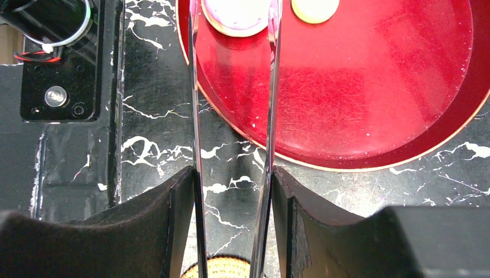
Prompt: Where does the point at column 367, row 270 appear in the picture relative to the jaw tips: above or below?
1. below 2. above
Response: 1.

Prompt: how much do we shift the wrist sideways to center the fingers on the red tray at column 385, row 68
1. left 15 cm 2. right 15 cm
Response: 2.

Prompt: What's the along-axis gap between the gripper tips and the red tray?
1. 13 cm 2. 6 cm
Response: 1.

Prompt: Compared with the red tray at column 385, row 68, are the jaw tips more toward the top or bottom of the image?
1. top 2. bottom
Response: 2.

